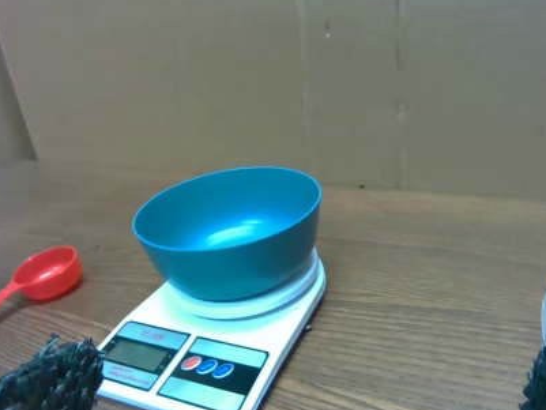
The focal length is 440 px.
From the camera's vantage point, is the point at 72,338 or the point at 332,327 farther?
the point at 72,338

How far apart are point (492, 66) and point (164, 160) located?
1.902ft

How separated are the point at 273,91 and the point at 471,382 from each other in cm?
49.3

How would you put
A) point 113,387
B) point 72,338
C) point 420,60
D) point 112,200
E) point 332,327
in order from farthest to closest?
point 112,200
point 420,60
point 72,338
point 332,327
point 113,387

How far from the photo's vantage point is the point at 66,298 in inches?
19.39

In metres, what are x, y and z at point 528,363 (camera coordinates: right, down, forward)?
(0.193, 0.120, 0.314)

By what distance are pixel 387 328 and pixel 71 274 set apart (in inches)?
13.28

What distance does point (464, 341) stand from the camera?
0.345 m

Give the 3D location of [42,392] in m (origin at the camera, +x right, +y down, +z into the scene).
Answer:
(-0.039, 0.032, 0.080)

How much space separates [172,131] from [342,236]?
0.413 metres

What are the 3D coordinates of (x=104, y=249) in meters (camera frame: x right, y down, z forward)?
(-0.213, 0.057, 0.589)

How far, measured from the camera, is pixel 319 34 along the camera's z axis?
0.600m

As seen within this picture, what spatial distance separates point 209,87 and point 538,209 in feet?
1.700

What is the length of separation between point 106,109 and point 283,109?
0.376 metres

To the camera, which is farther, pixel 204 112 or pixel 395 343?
pixel 204 112

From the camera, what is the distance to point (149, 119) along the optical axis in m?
0.819

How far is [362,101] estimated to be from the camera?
61.0cm

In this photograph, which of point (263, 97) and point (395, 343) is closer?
point (395, 343)

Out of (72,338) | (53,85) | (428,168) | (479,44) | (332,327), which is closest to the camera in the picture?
(332,327)

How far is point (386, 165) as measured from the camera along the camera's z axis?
24.87 inches

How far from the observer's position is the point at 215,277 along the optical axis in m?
0.349

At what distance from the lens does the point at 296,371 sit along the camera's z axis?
13.65 inches

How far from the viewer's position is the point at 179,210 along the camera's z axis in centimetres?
45.9
